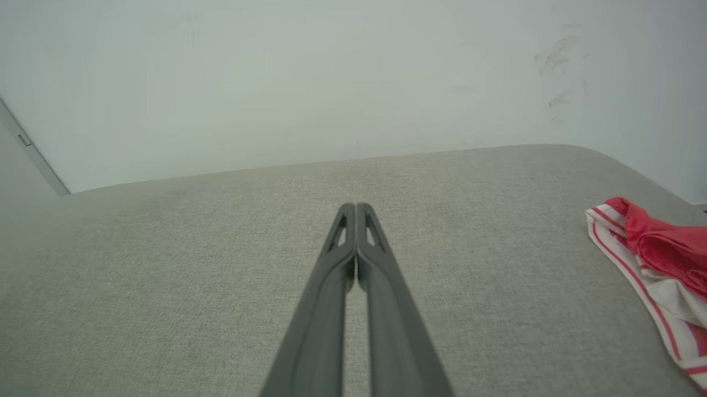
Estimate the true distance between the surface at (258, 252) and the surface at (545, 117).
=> 65.6 cm
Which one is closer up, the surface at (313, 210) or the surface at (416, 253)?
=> the surface at (416, 253)
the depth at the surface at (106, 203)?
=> 46.6 cm
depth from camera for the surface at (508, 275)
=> 22.3 cm
